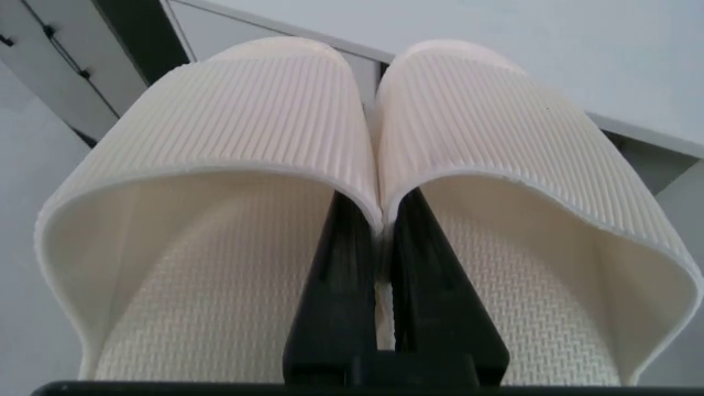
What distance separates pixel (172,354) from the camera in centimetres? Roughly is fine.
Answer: The scene depth at pixel (172,354) is 12 centimetres.
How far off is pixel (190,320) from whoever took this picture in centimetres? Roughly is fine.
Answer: Pixel (190,320) appears at a camera distance of 13 centimetres.
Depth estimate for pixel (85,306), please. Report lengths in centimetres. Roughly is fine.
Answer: The scene depth at pixel (85,306) is 12 centimetres.
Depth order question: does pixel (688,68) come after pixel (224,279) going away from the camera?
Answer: Yep.
